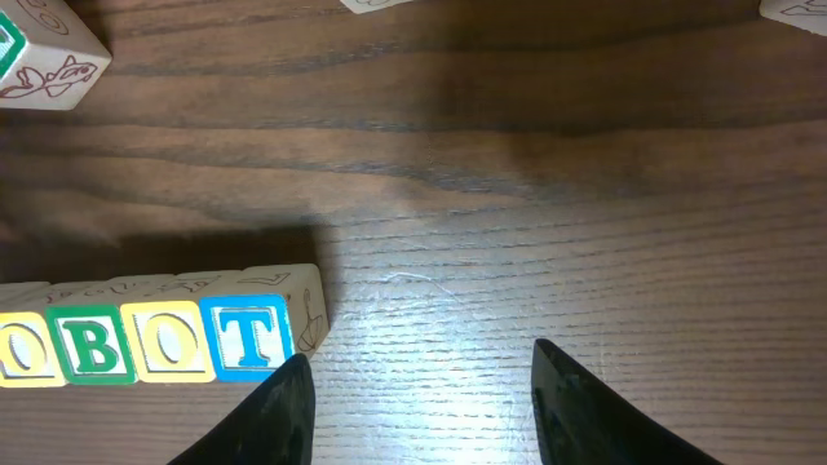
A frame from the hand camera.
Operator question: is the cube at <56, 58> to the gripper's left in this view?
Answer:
yes
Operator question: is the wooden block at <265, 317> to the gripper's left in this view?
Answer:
yes
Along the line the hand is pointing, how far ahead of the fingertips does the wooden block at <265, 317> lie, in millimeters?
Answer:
35 mm in the pointing direction.
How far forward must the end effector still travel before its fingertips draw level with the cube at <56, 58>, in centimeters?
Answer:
7.1 cm forward.
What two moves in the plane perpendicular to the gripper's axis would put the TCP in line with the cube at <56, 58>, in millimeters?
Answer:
Move the gripper 113 mm left and 66 mm up.
